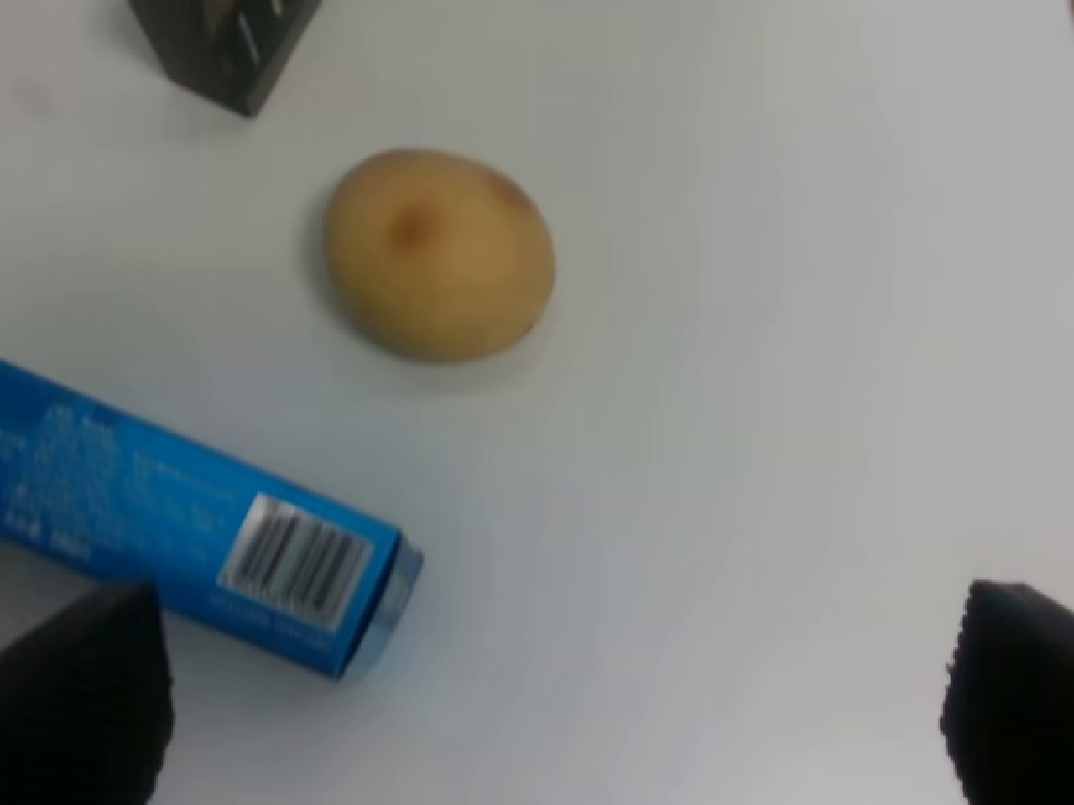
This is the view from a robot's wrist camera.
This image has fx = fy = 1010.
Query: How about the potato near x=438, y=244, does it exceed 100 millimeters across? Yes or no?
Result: no
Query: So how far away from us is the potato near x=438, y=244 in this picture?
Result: 29.9 centimeters
